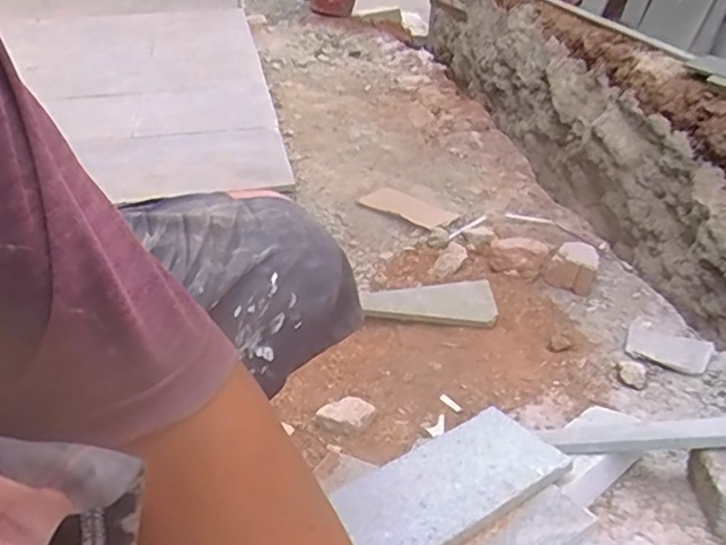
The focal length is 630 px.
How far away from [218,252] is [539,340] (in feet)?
2.459

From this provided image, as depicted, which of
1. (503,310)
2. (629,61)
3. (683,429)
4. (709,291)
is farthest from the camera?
(629,61)

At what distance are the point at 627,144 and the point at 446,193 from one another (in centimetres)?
106.9

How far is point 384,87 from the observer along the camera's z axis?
2.319 m

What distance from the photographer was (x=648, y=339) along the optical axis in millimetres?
1013

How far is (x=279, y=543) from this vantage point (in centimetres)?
28.9

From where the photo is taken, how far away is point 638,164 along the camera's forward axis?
2200mm

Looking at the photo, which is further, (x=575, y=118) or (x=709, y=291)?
(x=575, y=118)

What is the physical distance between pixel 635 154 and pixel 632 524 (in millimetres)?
1827

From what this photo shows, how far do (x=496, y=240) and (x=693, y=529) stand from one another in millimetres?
692

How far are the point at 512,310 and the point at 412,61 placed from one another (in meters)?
1.799

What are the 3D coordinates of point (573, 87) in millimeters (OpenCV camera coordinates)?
(914, -804, 2732)

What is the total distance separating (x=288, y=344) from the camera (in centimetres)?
43.1

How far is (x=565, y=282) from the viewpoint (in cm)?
116.3

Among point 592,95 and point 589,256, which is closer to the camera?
point 589,256

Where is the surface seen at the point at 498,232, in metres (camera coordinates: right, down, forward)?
(0.292, -0.086, 1.352)

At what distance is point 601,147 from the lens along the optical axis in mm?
2381

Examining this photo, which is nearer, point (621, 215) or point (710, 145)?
point (710, 145)

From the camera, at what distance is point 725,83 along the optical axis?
2010mm

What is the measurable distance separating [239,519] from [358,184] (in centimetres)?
131.0

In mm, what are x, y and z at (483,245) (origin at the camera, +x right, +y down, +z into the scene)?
(243, -53, 1264)

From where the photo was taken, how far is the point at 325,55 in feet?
8.532

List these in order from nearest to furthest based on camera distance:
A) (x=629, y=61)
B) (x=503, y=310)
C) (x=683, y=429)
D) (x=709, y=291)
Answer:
(x=683, y=429)
(x=503, y=310)
(x=709, y=291)
(x=629, y=61)
